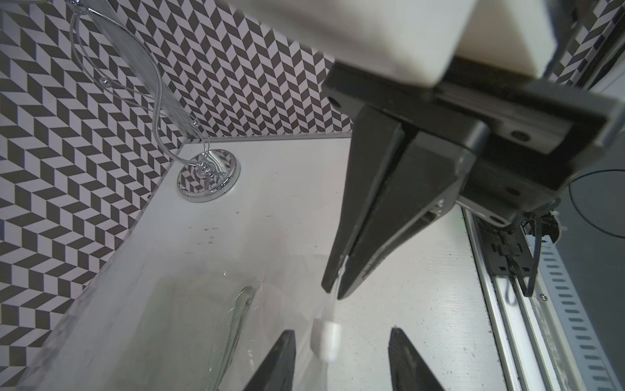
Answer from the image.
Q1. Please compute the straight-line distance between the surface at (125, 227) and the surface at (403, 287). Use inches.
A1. ~24 in

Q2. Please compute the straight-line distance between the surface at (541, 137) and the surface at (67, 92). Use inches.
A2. ~26 in

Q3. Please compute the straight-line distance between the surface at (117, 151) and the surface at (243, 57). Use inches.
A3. ~14 in

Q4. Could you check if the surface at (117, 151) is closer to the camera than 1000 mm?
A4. yep

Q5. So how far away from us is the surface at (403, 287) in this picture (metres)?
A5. ~0.35 m

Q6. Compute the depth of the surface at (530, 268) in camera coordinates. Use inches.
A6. ~13 in

